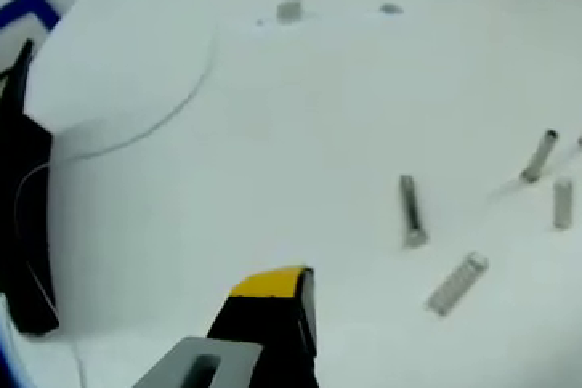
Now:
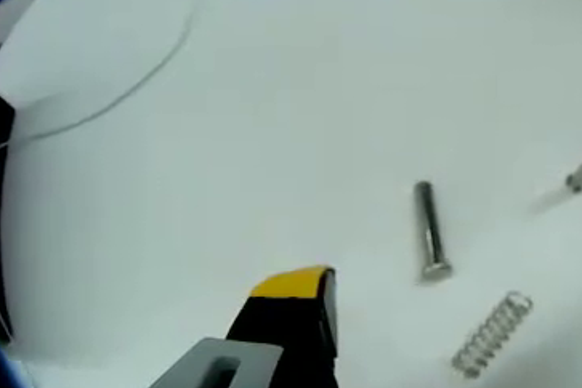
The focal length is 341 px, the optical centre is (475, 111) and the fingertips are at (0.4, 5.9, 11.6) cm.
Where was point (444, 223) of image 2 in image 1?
[422, 205]
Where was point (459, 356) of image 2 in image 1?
[431, 300]
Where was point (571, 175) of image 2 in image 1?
[525, 170]
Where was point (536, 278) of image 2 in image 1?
[493, 245]
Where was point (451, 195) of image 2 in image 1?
[428, 184]
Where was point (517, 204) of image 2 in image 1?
[482, 191]
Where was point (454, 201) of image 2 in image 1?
[430, 189]
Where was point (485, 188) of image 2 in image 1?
[454, 180]
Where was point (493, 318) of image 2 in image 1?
[458, 272]
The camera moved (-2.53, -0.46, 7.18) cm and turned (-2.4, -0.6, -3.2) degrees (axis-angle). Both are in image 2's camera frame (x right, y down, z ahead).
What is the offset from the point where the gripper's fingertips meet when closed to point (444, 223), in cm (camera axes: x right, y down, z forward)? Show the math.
Same point in image 1: (422, 205)
Lens distortion: small
Corrected for the turn = (422, 205) rotated by (2.4, 0.6, 3.2) degrees = (421, 187)
Shift in y = 187 − 223 = -36 px
Pixels from centre = 187 − 111 = 76 px
Depth = (focal length × move down − pixels from centre × move ahead) ÷ shift = (341 × (-0.46) − 76 × 7.18) ÷ (-36) = (-156.86 − 545.68) ÷ (-36) = -702.54 ÷ (-36) = 19.5 cm
Right of the camera ≈ -1.8 cm
Down from the camera ≈ 6.7 cm
Offset = (right, down, depth) − fingertips = (-1.8, 6.7, 19.5) − (0.4, 5.9, 11.6) = (-2.2, 0.8, 7.9) cm
Would the fingertips close on that exact spot? no
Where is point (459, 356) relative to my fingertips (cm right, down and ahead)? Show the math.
Same point in image 1: (431, 300)
Lens distortion: too large to triangulate
Estimated depth ≈ 13.8 cm
Right of the camera ≈ -0.8 cm
Down from the camera ≈ 12.2 cm
Offset = (right, down, depth) − fingertips = (-0.8, 12.2, 13.8) − (0.4, 5.9, 11.6) = (-1.2, 6.3, 2.2) cm
Would the fingertips close on that exact spot? no
